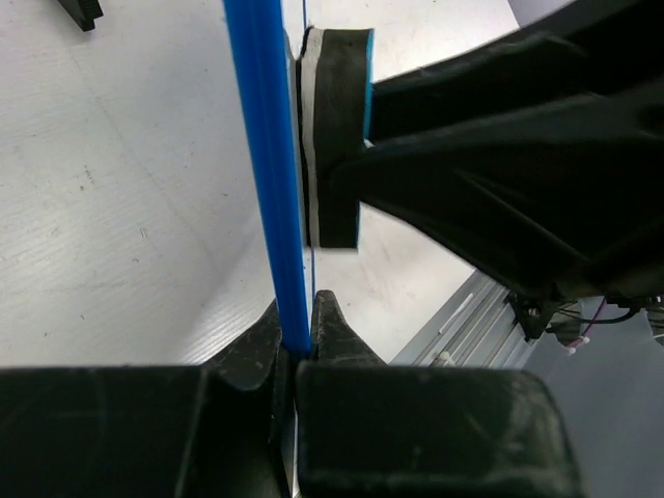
Q: Who is nearer to the camera, the eraser at 334,135 or point 219,252?
A: the eraser at 334,135
Q: Of point 477,76 and point 542,135, which sits deeper in the scene?
A: point 477,76
Q: Which is at less depth: point 390,327 or point 220,195?
A: point 220,195
Q: Estimate the real-world distance between the eraser at 334,135 and point 390,327. Measure in cm.
A: 29.3 cm
